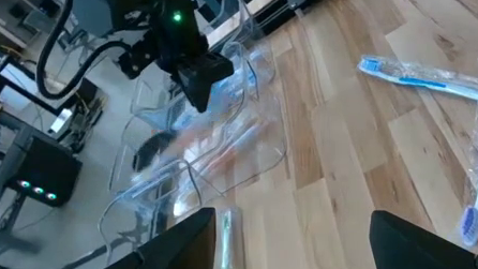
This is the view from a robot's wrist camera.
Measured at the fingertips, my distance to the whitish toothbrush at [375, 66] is 39.6 cm.
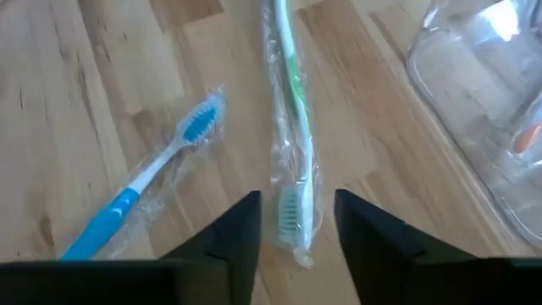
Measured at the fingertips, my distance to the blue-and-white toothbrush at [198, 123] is 7.0 cm.
